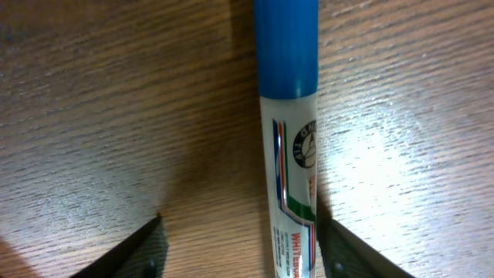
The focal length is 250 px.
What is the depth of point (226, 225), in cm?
9.6
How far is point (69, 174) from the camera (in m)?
0.087
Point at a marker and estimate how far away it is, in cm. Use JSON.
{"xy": [285, 18], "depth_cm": 5.4}
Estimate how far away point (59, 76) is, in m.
0.072
